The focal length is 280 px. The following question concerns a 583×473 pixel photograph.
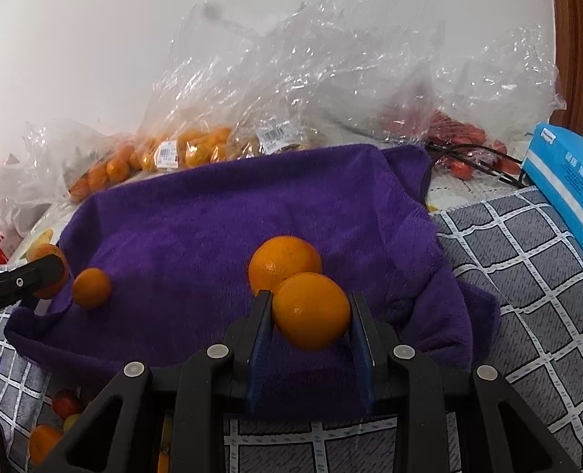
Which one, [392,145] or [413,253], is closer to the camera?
[413,253]

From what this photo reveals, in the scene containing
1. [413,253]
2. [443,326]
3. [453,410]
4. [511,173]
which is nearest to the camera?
[453,410]

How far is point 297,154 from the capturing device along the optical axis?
250 millimetres

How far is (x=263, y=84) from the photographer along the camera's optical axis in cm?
30.0

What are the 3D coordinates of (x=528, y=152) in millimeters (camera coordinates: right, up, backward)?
(229, 80, -191)

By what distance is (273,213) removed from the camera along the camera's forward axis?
235mm

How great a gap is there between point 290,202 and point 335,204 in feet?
0.129

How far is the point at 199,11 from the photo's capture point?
22.8 cm

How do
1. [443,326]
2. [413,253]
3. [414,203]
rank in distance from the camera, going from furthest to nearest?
1. [414,203]
2. [413,253]
3. [443,326]

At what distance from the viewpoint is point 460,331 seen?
3.86 inches

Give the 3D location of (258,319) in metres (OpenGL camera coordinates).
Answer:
(-0.012, -0.029, -0.095)

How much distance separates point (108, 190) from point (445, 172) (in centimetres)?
37.3

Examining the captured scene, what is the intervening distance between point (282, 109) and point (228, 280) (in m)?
0.188

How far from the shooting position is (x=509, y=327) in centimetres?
11.3

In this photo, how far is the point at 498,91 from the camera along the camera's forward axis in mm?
242

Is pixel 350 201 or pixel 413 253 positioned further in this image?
pixel 350 201

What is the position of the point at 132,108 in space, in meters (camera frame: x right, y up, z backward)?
(-0.283, 0.218, -0.395)

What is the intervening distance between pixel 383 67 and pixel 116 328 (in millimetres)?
305

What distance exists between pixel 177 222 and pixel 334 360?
195 millimetres

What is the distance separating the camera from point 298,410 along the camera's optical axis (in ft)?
0.342

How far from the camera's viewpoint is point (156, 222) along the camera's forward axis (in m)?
0.260

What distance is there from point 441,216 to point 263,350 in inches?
7.12

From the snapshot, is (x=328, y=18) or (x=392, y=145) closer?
(x=328, y=18)
